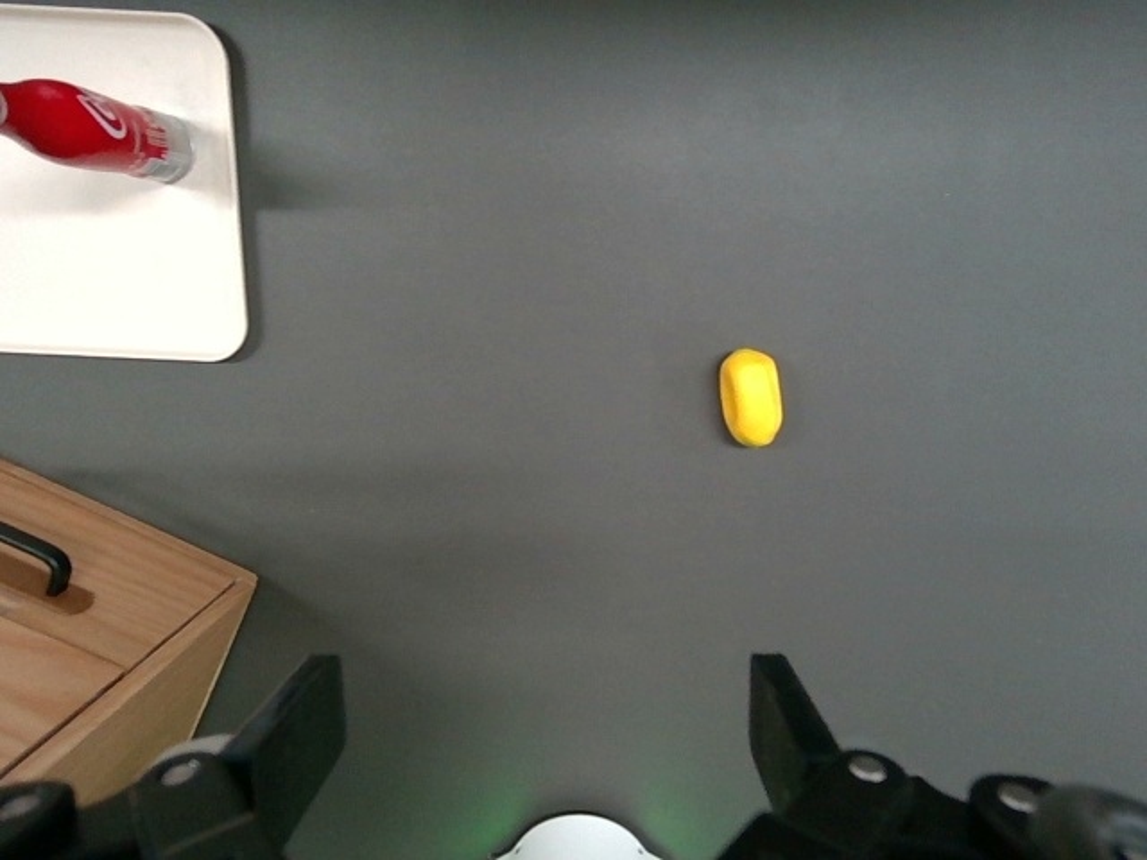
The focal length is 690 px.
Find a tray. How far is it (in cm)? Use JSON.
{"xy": [108, 289], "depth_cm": 57.8}
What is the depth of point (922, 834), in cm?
9.0
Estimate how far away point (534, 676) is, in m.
0.663
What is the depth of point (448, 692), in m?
0.668
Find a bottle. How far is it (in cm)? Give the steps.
Position in the image: (101, 129)
Endpoints: (82, 167), (105, 96)
Span in the image = sqrt((105 - 82)^2 + (167 - 96)^2) = 75 px
Actual span: about 5.1 cm
Depth = focal length * actual span / span in the image = 690 * 5.1 / 75 = 46.9 cm
